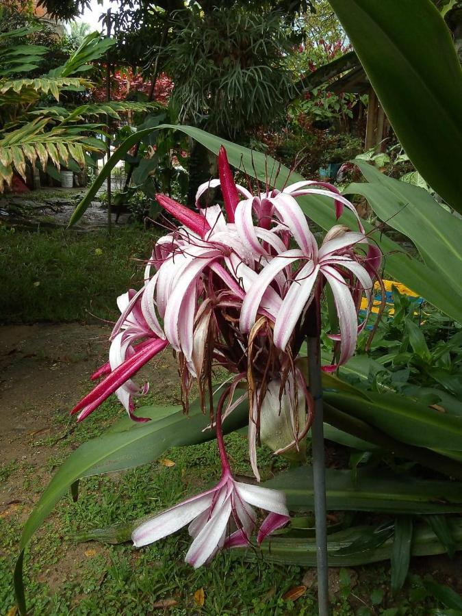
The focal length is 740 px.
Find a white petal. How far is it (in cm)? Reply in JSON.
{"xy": [294, 304], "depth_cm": 83.1}
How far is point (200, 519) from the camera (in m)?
0.952
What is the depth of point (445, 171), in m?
0.970
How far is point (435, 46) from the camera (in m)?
0.858
